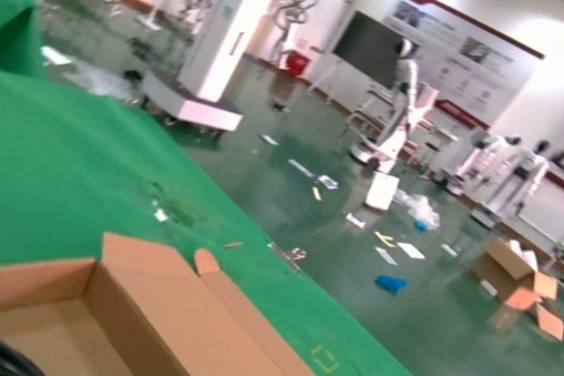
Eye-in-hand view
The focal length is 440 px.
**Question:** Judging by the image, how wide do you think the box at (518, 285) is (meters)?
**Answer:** 0.405 m

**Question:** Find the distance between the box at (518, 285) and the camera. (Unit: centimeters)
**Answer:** 374.4 cm

